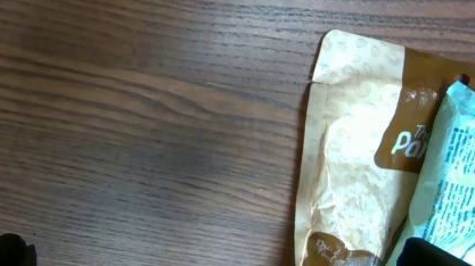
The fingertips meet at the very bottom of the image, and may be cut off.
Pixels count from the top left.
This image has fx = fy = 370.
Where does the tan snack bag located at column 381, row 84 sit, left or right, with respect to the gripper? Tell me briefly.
Should be right.

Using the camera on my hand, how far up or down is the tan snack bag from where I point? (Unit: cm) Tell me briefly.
Approximately 0.8 centimeters up.

